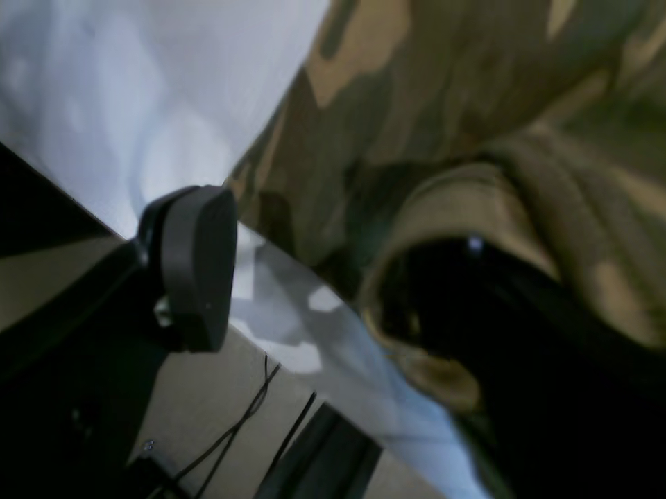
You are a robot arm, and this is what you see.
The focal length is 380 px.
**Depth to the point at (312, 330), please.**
0.21 m

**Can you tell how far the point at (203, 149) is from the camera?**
0.20 m

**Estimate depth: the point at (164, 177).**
0.22 m

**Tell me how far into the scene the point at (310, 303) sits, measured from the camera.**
0.20 m

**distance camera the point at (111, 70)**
0.20 m

